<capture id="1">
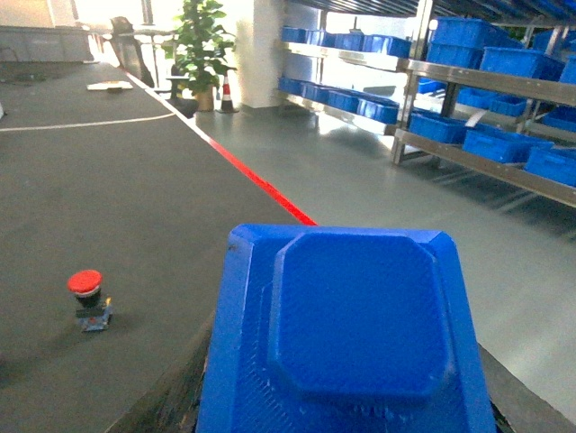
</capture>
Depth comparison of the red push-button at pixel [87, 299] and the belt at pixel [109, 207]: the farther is the belt.
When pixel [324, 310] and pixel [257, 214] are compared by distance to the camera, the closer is pixel [324, 310].
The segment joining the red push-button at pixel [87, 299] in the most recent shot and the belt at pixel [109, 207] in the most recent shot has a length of 38.7 cm.
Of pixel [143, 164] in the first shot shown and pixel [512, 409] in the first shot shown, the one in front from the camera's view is pixel [512, 409] in the first shot shown.
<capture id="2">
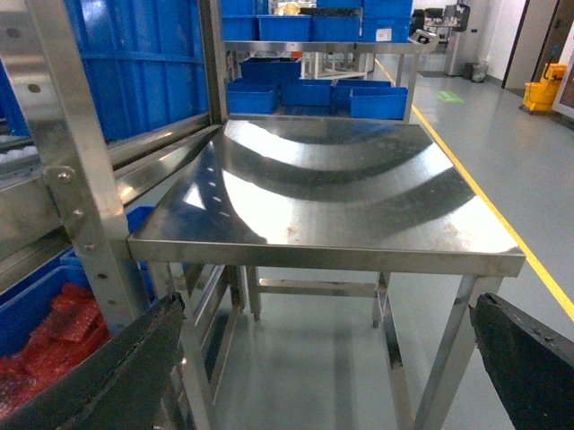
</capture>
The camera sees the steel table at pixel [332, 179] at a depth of 70.1 cm.
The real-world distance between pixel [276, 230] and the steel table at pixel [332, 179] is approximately 21.5 cm.
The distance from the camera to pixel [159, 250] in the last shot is 51.0 cm.
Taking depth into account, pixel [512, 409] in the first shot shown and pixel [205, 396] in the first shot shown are 5.4 cm apart.
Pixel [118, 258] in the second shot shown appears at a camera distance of 49.0 cm.
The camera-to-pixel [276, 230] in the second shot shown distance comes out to 53.7 cm.
